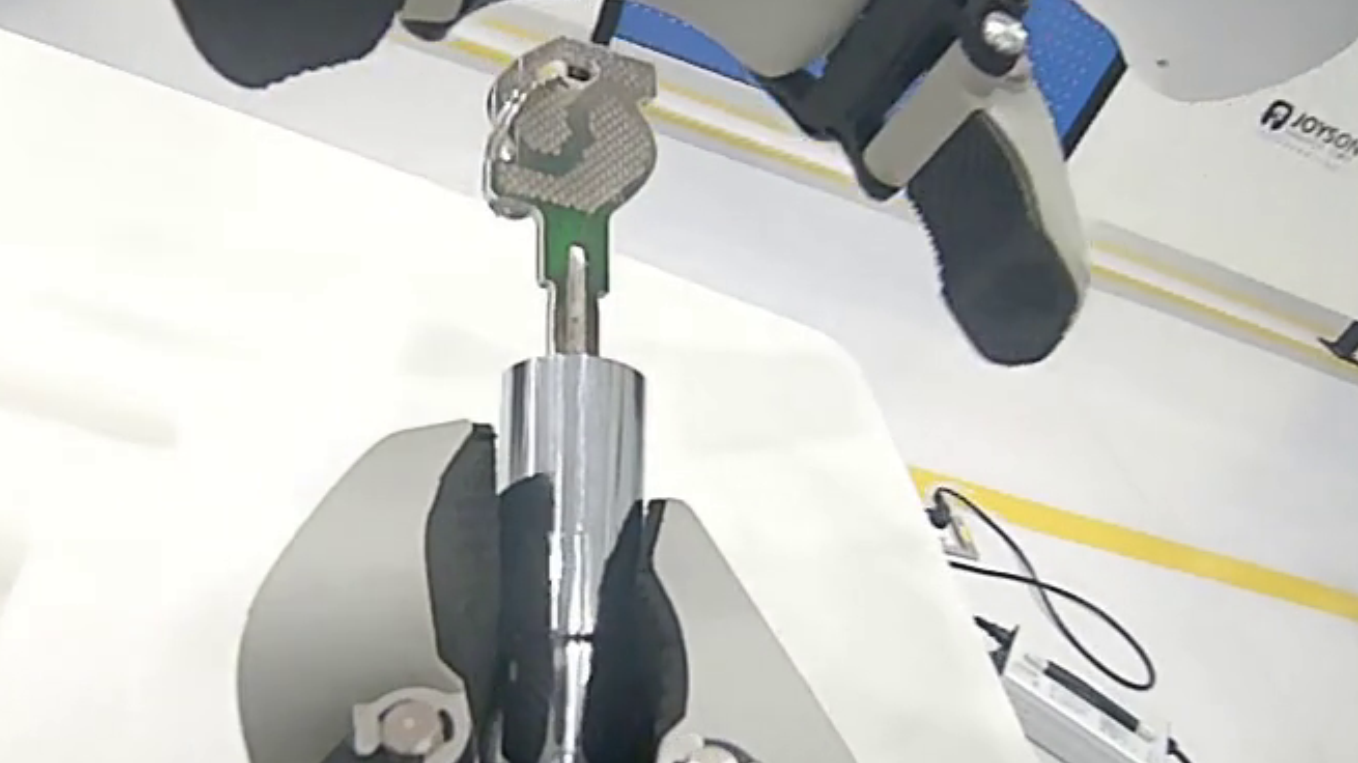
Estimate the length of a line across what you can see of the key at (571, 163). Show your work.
Real span ≈ 4.2 cm
Edges: (571, 40), (571, 351)
Span in the image = 351 - 40 = 311 px
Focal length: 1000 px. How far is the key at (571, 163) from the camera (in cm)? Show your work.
Depth = focal length × real span / span in the image = 1000 × 4.2 / 311 = 13.5 cm
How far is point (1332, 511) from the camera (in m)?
2.360
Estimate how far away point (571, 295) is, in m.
0.133
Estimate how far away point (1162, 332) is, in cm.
286.9
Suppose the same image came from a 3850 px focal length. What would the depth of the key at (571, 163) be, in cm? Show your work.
Depth = focal length × real span / span in the image = 3850 × 4.2 / 311 = 52.0 cm
